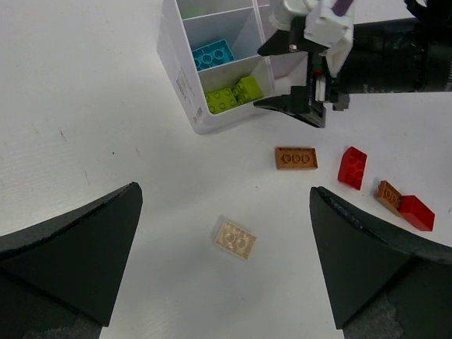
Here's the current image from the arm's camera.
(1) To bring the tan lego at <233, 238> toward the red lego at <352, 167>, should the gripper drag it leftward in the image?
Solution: no
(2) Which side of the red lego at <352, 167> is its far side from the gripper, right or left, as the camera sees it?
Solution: right
